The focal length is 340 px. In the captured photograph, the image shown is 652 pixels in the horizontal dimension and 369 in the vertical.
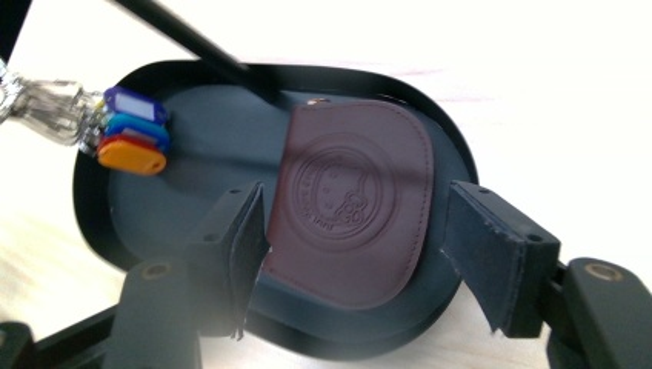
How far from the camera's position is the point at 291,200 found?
18.1cm

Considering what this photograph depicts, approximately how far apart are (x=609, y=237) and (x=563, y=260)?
0.022 m

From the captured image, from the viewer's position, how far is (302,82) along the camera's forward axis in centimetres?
21.4

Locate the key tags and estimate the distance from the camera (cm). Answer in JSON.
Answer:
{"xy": [133, 139], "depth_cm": 21.8}

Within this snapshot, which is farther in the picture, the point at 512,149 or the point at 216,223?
the point at 512,149

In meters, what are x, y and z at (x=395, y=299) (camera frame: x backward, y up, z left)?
(-0.178, -0.061, -0.038)

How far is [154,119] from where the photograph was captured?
0.243m

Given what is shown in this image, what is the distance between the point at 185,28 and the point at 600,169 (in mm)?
217

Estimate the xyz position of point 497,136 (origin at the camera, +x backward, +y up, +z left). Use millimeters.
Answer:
(-178, 26, -92)

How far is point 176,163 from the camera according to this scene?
26.1 cm

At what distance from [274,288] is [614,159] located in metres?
0.192

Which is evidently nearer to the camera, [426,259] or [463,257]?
[463,257]

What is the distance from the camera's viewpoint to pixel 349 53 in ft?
0.729

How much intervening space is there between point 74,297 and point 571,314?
341 mm

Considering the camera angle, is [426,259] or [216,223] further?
[426,259]

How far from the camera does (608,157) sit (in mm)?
158

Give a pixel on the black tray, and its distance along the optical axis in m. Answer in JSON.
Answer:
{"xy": [192, 139], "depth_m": 0.258}

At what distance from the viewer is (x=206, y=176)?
0.806 feet

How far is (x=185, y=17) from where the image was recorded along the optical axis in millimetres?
294
